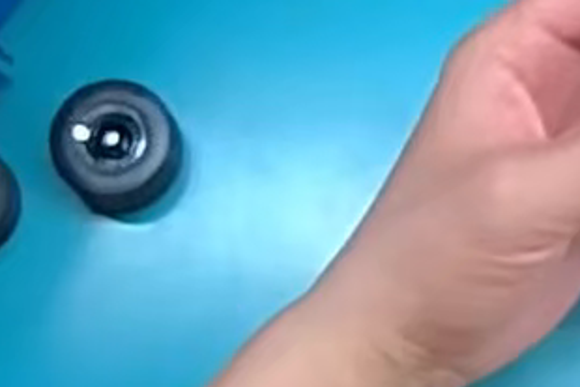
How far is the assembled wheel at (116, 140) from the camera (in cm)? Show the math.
Edge pixels: (115, 79), (116, 218)
Real size ≈ 4.3 cm
Size in the image = √((116 - 115)² + (218 - 79)²) = 139 px
Focal length ≈ 1290 px
Depth = focal length × real size / size in the image = 1290 × 4.3 / 139 = 39.9 cm
